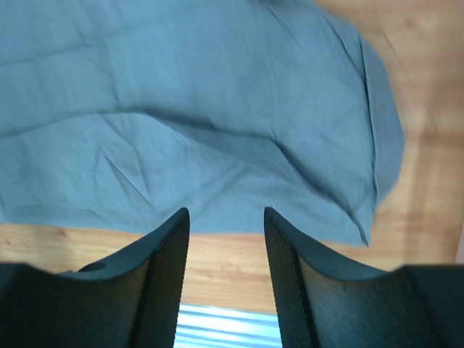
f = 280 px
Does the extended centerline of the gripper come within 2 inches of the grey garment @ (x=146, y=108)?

no

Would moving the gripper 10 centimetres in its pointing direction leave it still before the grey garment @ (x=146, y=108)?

yes

